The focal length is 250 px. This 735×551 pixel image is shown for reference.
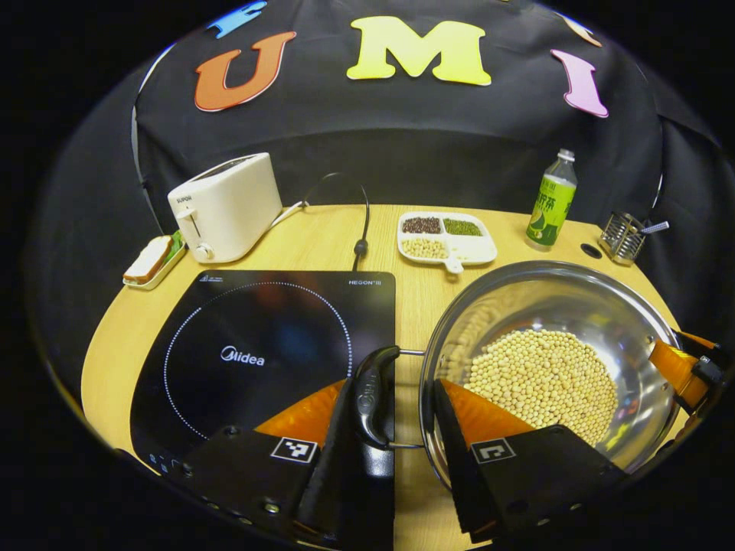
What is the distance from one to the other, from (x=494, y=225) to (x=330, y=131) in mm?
441

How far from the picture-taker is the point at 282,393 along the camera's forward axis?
0.16 m

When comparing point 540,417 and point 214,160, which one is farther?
point 214,160

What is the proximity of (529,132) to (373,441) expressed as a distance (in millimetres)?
669

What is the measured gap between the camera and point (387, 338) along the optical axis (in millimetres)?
193

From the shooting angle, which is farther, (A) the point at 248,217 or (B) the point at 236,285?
(A) the point at 248,217

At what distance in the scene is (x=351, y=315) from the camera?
8.50 inches

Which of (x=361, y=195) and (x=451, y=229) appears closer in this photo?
(x=451, y=229)

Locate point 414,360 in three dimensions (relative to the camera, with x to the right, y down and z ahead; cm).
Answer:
(4.1, 8.8, 20.8)

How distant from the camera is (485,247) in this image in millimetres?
322

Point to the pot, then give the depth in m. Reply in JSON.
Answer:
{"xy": [549, 359], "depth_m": 0.191}

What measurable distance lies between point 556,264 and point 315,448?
27.0 centimetres

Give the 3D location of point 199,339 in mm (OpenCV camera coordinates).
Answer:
(-176, 71, 200)

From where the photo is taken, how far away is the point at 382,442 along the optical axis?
10.3 centimetres

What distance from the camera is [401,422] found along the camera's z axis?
0.523 ft

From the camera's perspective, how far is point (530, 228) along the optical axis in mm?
330

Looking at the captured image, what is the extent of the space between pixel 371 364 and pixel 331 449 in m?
0.08

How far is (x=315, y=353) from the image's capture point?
18.6 cm
